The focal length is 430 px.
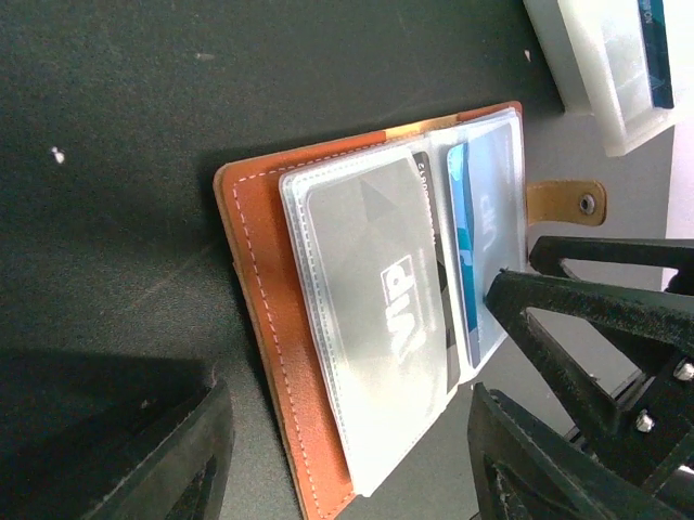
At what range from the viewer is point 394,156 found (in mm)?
123

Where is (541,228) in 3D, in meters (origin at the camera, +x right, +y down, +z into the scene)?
(0.108, -0.020, 0.235)

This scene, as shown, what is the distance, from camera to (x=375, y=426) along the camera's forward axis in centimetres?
12.8

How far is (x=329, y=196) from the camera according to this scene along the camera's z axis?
0.11m

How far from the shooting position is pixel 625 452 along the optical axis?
0.435 ft

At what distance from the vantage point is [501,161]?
16.8cm

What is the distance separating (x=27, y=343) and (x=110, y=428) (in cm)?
2.3

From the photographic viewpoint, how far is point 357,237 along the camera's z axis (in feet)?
0.37

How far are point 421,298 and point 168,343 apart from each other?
78 millimetres

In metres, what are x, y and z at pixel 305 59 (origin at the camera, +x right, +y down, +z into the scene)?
(-0.011, -0.053, 0.109)

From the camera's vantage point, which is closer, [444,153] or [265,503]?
[265,503]

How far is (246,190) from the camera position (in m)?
0.09

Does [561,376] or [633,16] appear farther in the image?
[633,16]

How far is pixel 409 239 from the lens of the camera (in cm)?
13.0

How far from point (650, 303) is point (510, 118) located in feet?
0.29

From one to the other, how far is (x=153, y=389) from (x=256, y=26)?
0.08 meters
